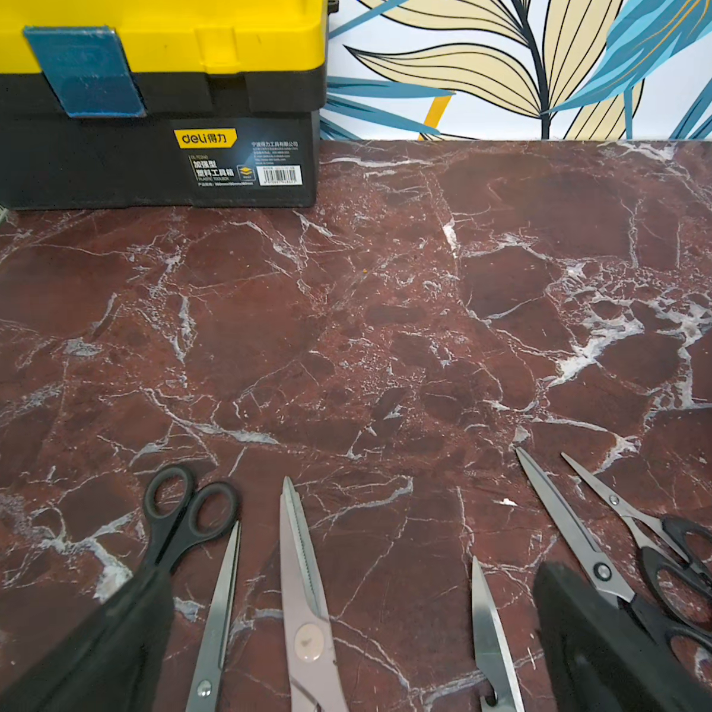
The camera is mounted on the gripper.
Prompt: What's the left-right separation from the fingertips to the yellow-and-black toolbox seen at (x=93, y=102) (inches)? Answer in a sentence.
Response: The sideways correction needed to align the end effector with the yellow-and-black toolbox is 8.1 inches left.

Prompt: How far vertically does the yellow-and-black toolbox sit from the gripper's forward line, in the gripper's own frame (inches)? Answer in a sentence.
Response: To line the gripper up with the yellow-and-black toolbox in its own frame, it must move 4.4 inches up.

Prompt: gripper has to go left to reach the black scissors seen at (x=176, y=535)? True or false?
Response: True

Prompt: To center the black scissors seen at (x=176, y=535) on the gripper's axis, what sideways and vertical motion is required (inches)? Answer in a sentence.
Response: The in-plane displacement from the gripper axis to the black scissors seen at (x=176, y=535) amounts to 4.3 inches left and 4.7 inches down.

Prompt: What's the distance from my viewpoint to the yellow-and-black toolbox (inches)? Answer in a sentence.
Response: The depth at the yellow-and-black toolbox is 12.5 inches.

